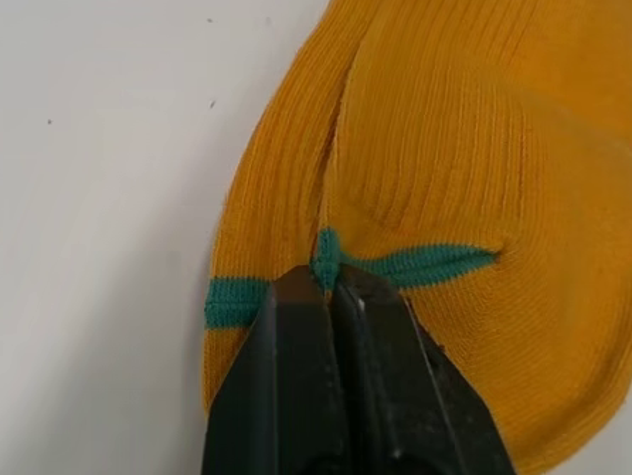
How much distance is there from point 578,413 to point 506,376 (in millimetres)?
17

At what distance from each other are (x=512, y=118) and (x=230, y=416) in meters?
0.090

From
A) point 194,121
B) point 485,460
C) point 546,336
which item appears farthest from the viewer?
point 194,121

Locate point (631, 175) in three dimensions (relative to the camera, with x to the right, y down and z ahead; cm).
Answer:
(7.0, -1.4, 12.8)

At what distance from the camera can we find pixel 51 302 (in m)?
0.126

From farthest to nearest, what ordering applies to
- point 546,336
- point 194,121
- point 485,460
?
point 194,121 > point 546,336 > point 485,460

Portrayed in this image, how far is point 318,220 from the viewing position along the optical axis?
0.360 ft

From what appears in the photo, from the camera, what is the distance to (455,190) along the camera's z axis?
0.372 ft

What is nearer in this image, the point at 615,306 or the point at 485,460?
the point at 485,460

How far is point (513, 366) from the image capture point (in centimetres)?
10.6

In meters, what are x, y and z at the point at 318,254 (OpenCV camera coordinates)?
(0.000, 0.003, 0.105)

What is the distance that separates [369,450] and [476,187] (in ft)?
0.219

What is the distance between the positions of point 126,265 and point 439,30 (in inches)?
3.69

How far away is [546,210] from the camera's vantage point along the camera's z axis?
113mm

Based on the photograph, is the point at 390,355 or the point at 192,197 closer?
the point at 390,355

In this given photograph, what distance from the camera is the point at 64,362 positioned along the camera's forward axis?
0.121 meters

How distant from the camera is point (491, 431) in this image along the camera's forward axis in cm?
6.6

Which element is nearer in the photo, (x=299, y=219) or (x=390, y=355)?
(x=390, y=355)

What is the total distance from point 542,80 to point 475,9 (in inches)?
0.96

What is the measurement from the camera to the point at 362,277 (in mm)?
86

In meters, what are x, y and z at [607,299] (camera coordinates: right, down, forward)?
(0.057, 0.012, 0.115)

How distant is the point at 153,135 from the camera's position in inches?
5.69
